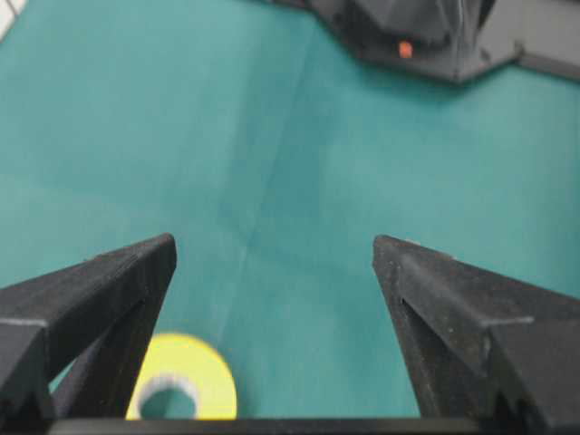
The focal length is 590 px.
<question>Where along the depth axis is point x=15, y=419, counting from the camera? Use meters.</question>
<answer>The depth is 0.079 m.</answer>
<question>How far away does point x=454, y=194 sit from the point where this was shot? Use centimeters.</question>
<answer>Depth: 43.0 cm.</answer>
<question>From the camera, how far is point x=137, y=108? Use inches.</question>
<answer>I'd estimate 16.9 in.</answer>
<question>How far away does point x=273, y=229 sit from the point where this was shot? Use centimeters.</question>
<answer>39.3 cm, roughly.</answer>
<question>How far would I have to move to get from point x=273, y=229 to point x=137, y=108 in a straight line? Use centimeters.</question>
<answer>Straight line: 13.8 cm.</answer>
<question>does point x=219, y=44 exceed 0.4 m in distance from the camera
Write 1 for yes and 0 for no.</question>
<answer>1</answer>
